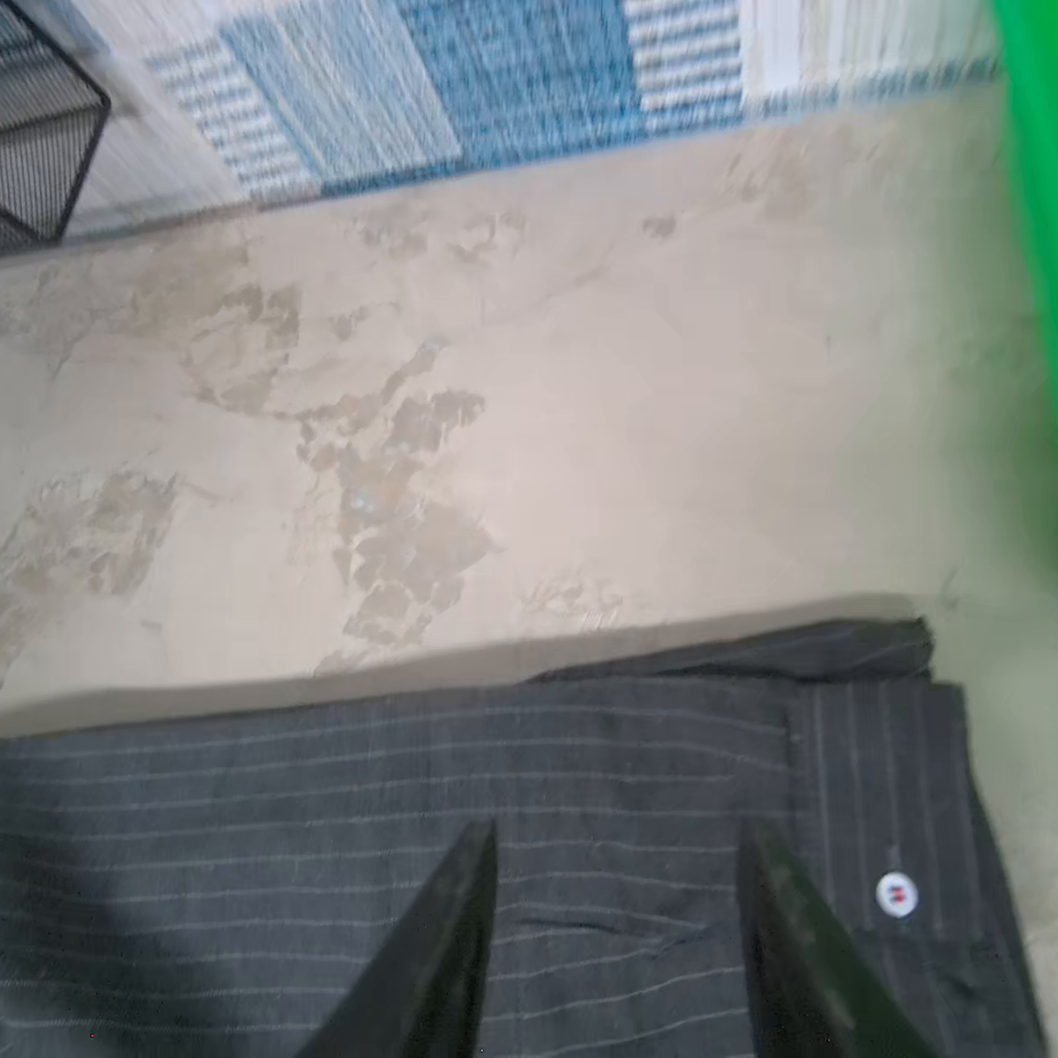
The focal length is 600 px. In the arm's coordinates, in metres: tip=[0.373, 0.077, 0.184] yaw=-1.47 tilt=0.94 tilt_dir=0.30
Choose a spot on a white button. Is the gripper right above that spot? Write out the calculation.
White button: pixel (899, 897)
Going straight down, the gripper lands at: (708, 840)
Error right in the image ≈ 0.063 m
Error up in the image ≈ -0.016 m
Image right, in the arm's axes = (cos(yaw), sin(yaw)) = (cos(-1.47), sin(-1.47)) = (0.101, -0.995)
Image up, in the arm's axes = (-sin(yaw), cos(yaw)) = (0.995, 0.101)
Move = error right * image right + error up * image up = 0.063 * (0.101, -0.995) + (-0.016) * (0.995, 0.101) = (-0.010, -0.064) m
Goal = tip + move = (0.373, 0.077) + (-0.010, -0.064) = (0.363, 0.013) m
Distance to move = sqrt((-0.010)^2 + (-0.064)^2) = 0.065 m
Lined up (within 0.02 m)? 0.065 >= 0.02, so no
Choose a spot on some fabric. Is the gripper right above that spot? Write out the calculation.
Fabric: pixel (152, 887)
Going straight down, the gripper lands at: (708, 840)
Error right in the image ≈ -0.228 m
Error up in the image ≈ -0.017 m
Image right, in the arm's axes = (cos(yaw), sin(yaw)) = (cos(-1.47), sin(-1.47)) = (0.101, -0.995)
Image up, in the arm's axes = (-sin(yaw), cos(yaw)) = (0.995, 0.101)
Move = error right * image right + error up * image up = -0.228 * (0.101, -0.995) + (-0.017) * (0.995, 0.101) = (-0.040, 0.225) m
Goal = tip + move = (0.373, 0.077) + (-0.040, 0.225) = (0.333, 0.302) m
Distance to move = sqrt((-0.040)^2 + 0.225^2) = 0.229 m
Lined up (within 0.02 m)? 0.229 >= 0.02, so no
